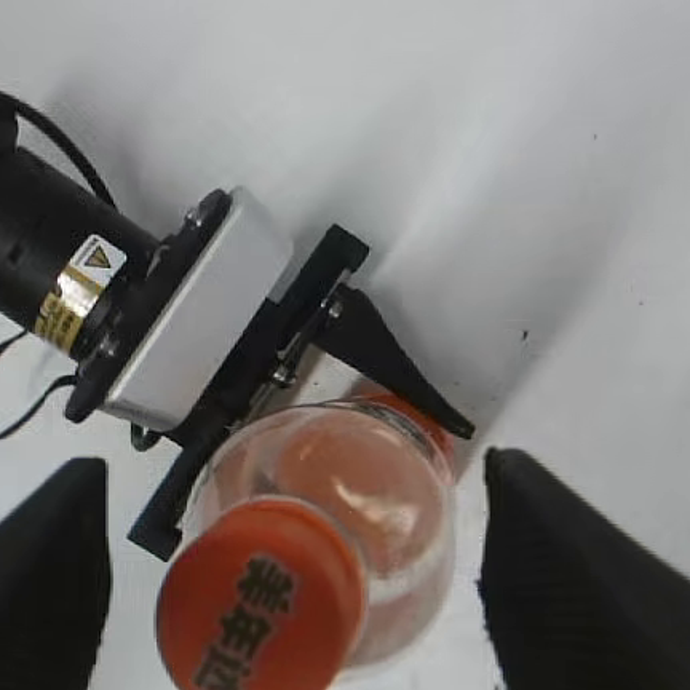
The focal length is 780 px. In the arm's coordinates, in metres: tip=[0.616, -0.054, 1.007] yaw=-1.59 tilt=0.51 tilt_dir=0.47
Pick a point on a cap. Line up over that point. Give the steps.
Cap: pixel (259, 631)
Where the gripper would land: (296, 518)
Error right in the image ≈ -0.002 m
Error up in the image ≈ -0.014 m
Image right, in the arm's axes = (cos(yaw), sin(yaw)) = (cos(-1.59), sin(-1.59)) = (-0.019, -1.000)
Image up, in the arm's axes = (-sin(yaw), cos(yaw)) = (1.000, -0.019)
Move = error right × image right + error up × image up = -0.002 × (-0.019, -1.000) + (-0.014) × (1.000, -0.019) = (-0.014, 0.002) m
Goal = tip + move = (0.616, -0.054) + (-0.014, 0.002) = (0.602, -0.052) m
Length of the move = √((-0.014)² + 0.002²) = 0.014 m
Lined up before moving (within 0.02 m)? 0.014 < 0.02, so yes
